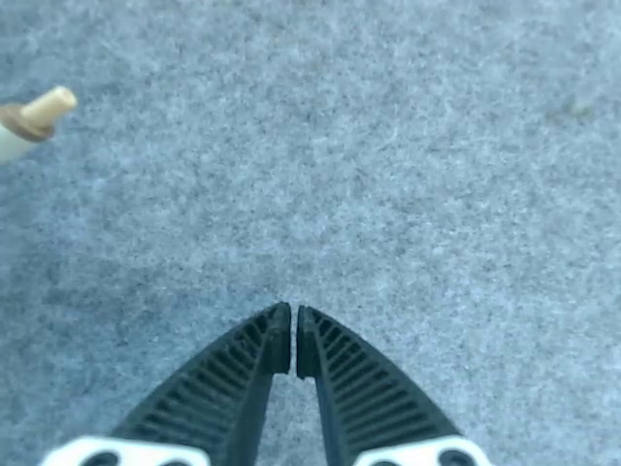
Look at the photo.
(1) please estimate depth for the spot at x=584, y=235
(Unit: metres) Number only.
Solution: 0.145
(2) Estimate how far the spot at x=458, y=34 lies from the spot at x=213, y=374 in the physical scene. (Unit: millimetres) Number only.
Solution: 139
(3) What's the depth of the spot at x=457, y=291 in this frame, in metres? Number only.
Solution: 0.140
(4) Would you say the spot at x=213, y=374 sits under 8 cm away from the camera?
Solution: no
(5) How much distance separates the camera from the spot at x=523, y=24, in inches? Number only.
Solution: 6.2
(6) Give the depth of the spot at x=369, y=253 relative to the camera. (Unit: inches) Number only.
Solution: 5.6
